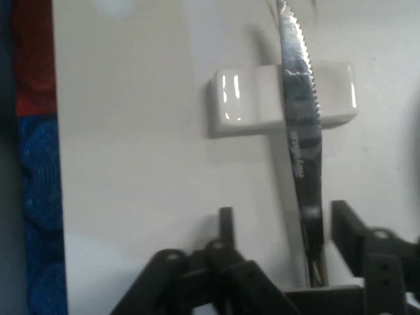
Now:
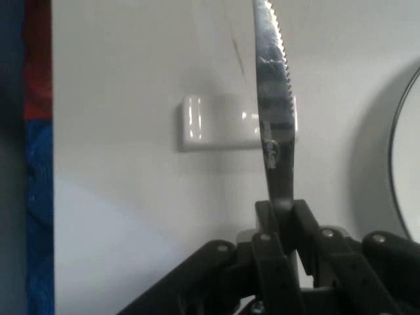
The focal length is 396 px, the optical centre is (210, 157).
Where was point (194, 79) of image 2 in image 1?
[226, 50]
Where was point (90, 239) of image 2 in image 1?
[110, 247]
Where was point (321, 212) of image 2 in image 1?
[386, 203]
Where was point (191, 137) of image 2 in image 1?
[228, 119]
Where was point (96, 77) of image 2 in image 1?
[108, 51]
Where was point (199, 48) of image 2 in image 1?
[230, 12]
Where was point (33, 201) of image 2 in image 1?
[31, 206]
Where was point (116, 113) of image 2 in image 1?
[134, 94]
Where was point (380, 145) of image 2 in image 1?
out of view
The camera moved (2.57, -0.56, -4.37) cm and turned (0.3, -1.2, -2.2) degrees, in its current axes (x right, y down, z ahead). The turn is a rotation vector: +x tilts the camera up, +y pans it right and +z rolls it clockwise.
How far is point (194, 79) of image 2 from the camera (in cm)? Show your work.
Same point in image 1: (226, 50)
Lens distortion: small
Corrected for the turn = (226, 50) rotated by (-0.3, 1.2, 2.2) degrees = (238, 53)
Parallax in x = 238 − 194 = 44 px
Pixels from centre = 238 − 210 = 28 px
Depth = (focal length × move right − pixels from centre × move ahead) / parallax = (396 × 2.57 − 28 × (-4.37)) / 44 = (1017.72 − (-122.36)) / 44 = 1140.08 / 44 = 25.9 cm
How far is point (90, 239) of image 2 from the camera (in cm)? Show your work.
Same point in image 1: (110, 247)
Lens distortion: small
Corrected for the turn = (110, 247) rotated by (-0.3, 1.2, 2.2) degrees = (115, 245)
Parallax in x = 115 − 90 = 25 px
Pixels from centre = 115 − 210 = -95 px
Depth = (focal length × move right − pixels from centre × move ahead) / parallax = (396 × 2.57 − (-95) × (-4.37)) / 25 = (1017.72 − 415.15) / 25 = 602.57 / 25 = 24.1 cm
